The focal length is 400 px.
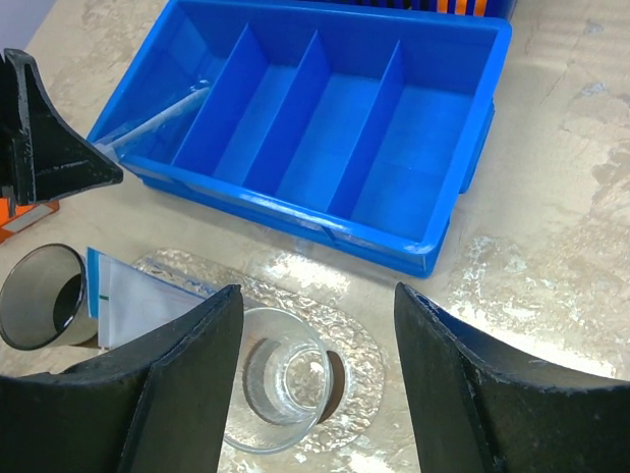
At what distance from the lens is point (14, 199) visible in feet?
0.918

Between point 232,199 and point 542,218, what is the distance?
10.21 inches

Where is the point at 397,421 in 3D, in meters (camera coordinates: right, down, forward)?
(0.064, 0.143, 0.305)

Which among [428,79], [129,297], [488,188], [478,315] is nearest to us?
[129,297]

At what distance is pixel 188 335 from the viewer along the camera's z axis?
0.307 feet

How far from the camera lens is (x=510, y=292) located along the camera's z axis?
314 mm

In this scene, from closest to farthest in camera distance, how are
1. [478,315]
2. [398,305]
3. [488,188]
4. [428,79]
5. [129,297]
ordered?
[398,305] → [129,297] → [478,315] → [488,188] → [428,79]

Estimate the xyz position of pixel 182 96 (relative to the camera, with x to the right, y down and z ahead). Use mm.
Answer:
(-154, -163, 470)

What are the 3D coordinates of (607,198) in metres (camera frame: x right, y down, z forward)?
(0.236, -0.031, 0.317)

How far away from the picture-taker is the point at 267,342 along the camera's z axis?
0.943 feet

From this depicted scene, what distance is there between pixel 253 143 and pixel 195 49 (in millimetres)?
142

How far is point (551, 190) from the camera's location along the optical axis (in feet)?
1.088

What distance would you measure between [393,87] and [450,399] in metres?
0.338

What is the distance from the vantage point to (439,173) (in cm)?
36.1

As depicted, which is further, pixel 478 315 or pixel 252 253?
pixel 252 253

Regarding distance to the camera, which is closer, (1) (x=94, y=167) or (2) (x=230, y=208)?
(1) (x=94, y=167)

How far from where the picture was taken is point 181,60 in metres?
0.454

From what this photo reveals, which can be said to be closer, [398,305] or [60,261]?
[398,305]

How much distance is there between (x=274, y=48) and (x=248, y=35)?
30 mm

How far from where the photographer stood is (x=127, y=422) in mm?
61

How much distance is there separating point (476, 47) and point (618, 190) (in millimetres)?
162

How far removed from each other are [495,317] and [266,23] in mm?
349

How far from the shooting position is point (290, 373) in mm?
339
